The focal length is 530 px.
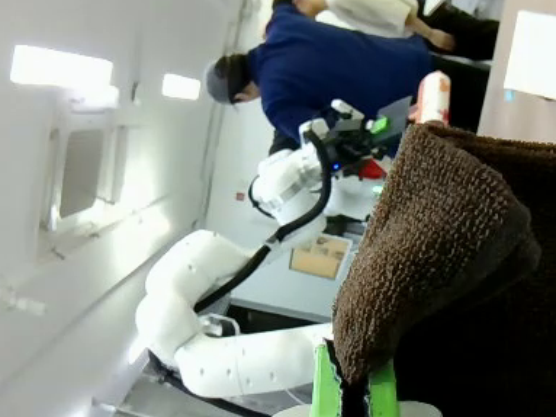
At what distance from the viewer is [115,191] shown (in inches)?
142.47

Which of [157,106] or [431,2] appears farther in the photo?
[157,106]

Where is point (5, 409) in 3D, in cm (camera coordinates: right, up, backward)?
(-152.3, -107.0, -249.6)

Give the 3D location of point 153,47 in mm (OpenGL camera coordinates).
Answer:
(-946, 1190, -3752)

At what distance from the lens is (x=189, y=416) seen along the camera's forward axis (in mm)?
4346

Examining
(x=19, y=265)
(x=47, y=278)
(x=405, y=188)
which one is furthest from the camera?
(x=47, y=278)

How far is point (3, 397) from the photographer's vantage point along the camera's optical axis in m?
2.493

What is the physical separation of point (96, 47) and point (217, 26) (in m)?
2.372

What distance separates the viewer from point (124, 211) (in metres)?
3.862

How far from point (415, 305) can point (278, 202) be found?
1019 millimetres

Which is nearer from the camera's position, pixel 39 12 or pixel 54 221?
pixel 39 12

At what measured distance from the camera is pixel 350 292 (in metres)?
0.122

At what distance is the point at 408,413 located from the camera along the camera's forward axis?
4.12 inches

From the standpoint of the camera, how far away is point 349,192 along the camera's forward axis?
237.6 cm

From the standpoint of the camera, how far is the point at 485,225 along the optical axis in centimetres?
10.3

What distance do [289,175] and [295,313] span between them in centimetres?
516.7

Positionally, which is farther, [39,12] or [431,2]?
[39,12]

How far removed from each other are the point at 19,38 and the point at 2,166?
1.975 feet

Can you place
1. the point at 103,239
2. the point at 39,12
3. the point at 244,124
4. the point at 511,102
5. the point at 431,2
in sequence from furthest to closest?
the point at 244,124
the point at 103,239
the point at 39,12
the point at 431,2
the point at 511,102

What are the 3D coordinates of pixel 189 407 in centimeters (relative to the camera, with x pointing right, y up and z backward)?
(-81.7, -175.2, -444.3)

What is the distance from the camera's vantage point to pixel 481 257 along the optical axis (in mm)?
105

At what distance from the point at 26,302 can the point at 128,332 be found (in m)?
1.810

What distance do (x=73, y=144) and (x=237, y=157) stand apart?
2.971 meters
